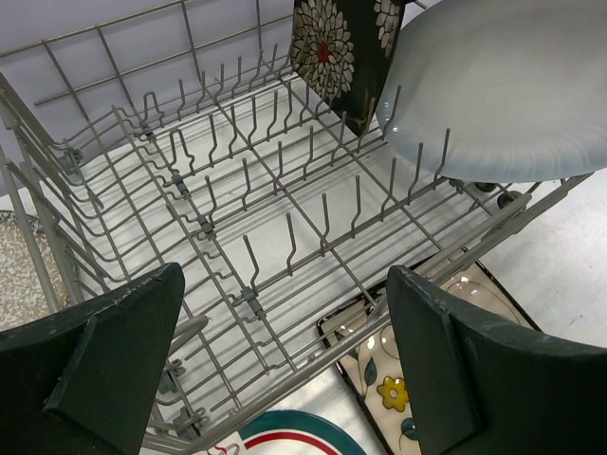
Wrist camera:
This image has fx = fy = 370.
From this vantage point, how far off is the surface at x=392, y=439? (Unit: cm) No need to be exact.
35 cm
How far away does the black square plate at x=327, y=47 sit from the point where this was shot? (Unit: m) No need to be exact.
0.50 m
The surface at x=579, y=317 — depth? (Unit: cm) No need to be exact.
43 cm
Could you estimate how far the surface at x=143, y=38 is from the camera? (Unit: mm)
478 mm
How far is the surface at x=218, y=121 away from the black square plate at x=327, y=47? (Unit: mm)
193 mm
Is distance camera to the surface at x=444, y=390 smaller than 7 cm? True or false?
false
